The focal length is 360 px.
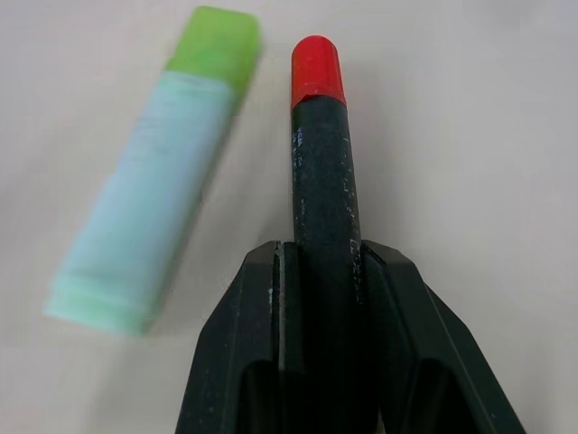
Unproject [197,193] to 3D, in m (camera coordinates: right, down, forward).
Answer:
(-0.025, -0.007, 0.102)

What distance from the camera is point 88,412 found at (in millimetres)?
81

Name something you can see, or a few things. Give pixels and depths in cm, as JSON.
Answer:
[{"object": "red marker", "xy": [320, 163], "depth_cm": 9.5}]

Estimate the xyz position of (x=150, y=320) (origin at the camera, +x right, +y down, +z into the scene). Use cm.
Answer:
(-3.3, 2.6, 8.8)

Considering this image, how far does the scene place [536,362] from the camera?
0.305 ft

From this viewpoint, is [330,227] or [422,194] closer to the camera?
[330,227]

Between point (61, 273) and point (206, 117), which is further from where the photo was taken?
point (206, 117)

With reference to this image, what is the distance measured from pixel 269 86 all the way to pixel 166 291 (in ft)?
0.256

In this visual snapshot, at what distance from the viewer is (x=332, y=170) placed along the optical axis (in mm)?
93

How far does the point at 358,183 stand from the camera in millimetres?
114

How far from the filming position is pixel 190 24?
4.92 inches

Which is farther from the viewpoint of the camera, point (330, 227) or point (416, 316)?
point (330, 227)

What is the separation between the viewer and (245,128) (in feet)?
0.387

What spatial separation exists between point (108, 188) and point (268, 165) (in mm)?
47

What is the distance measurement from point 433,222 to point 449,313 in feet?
0.156

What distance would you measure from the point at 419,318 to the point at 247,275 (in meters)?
0.034

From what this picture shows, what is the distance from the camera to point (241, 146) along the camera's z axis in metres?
0.115

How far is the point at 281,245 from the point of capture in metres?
0.087
